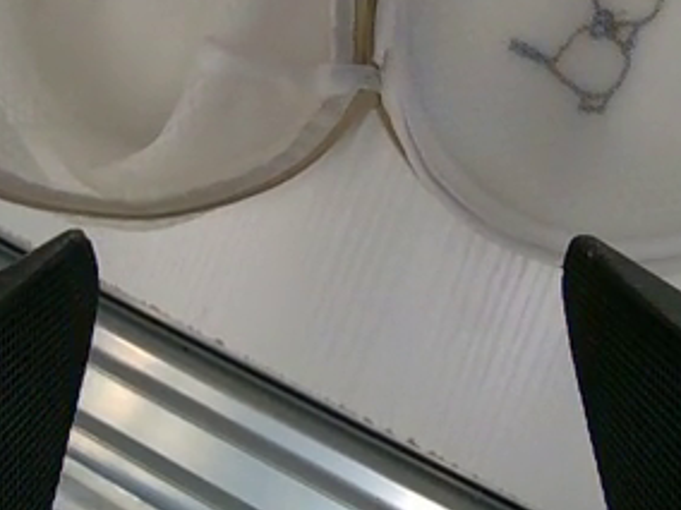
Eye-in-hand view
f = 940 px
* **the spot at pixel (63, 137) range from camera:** 35.1 centimetres
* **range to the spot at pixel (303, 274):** 35.7 centimetres
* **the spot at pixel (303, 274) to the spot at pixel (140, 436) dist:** 10.6 centimetres
